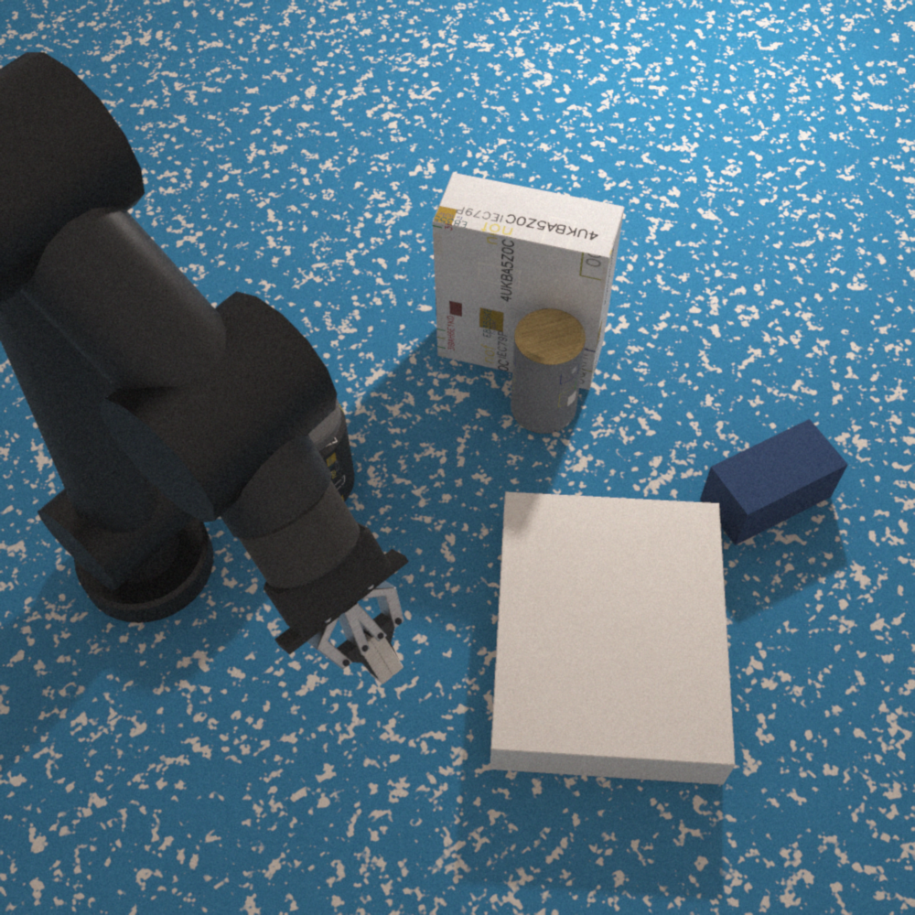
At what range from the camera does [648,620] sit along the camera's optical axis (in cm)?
97.9

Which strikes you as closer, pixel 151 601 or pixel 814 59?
pixel 151 601

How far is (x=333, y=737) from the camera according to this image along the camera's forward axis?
981 millimetres

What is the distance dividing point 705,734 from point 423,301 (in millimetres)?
556

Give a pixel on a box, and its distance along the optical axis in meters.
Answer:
(519, 267), 1.050 meters

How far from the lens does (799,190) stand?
1323 mm

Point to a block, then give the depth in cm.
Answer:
(773, 480), 104.5 cm

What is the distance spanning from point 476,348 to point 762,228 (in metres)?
0.38

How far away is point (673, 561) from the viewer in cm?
100.9

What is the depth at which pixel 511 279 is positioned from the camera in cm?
106.6

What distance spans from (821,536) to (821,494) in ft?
0.13

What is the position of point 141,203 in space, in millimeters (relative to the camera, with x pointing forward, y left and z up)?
(1323, 365, 293)

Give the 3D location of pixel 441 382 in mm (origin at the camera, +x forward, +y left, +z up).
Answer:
(1181, 17, 77)

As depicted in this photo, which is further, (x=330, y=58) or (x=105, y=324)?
(x=330, y=58)

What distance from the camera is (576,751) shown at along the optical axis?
3.013 feet

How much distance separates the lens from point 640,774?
0.95 m

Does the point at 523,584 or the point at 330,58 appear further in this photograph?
the point at 330,58

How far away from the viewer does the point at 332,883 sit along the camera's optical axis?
91.7 centimetres

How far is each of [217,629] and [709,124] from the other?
2.751 ft
